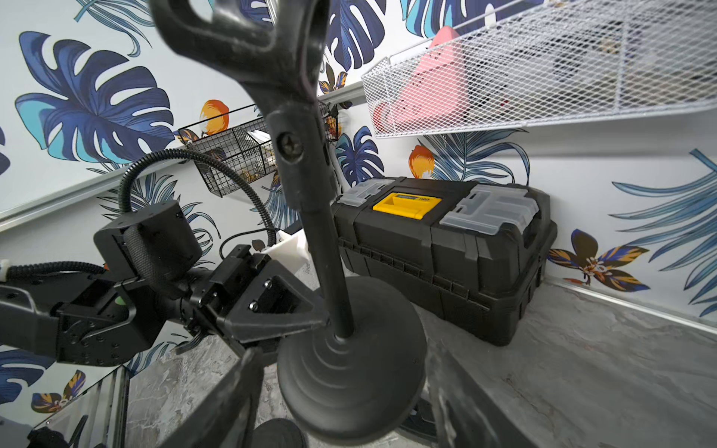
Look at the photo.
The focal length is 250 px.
- closer object to fingertips the toolbox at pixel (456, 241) vs the yellow latch: The toolbox
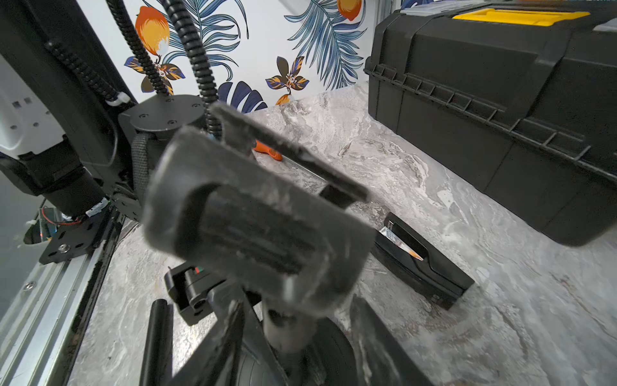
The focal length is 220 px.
- closer object to fingertips the yellow latch vs the toolbox at pixel (493, 78): The toolbox
